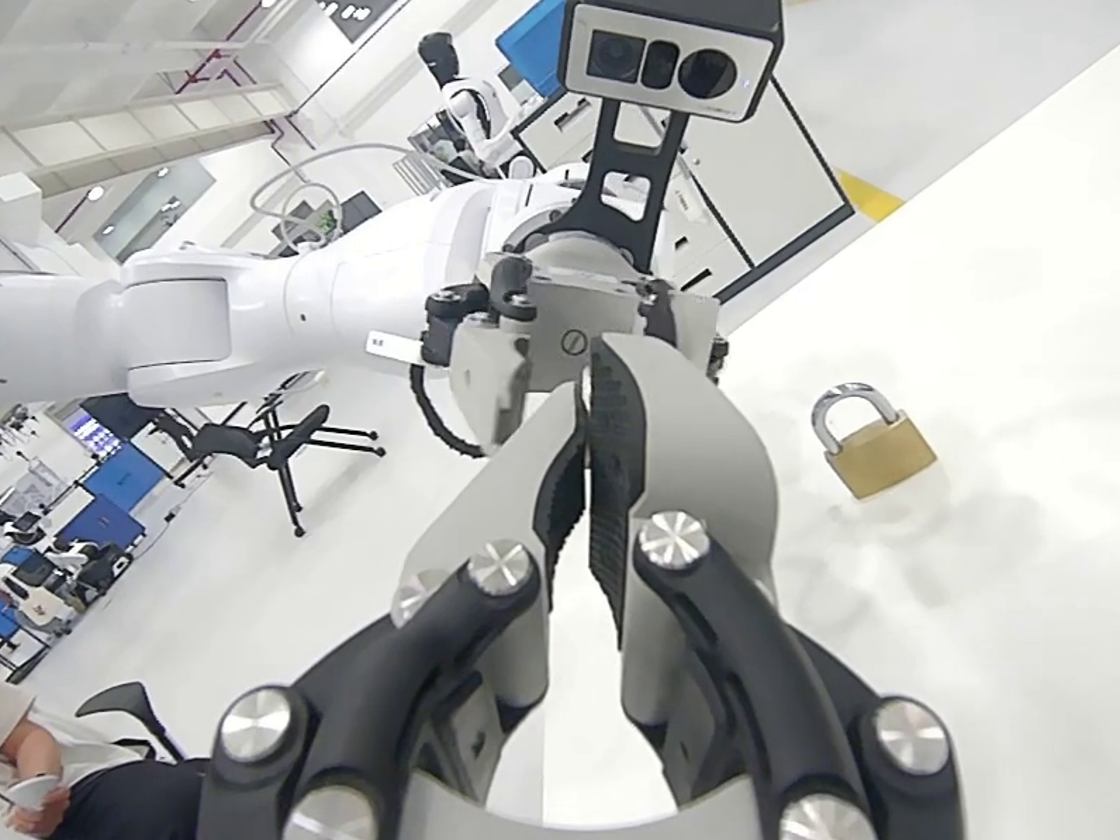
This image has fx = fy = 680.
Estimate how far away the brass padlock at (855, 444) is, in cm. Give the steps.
Physical size: about 4.2 cm
Edges: (829, 463), (902, 412)
Size in pixels = sqrt((902 - 829)^2 + (463 - 412)^2) = 89 px
Distance = focal length * physical size / size in pixels = 680 * 4.2 / 89 = 32.1 cm
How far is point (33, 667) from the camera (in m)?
4.23
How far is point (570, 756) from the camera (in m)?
0.35
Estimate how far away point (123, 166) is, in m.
5.36
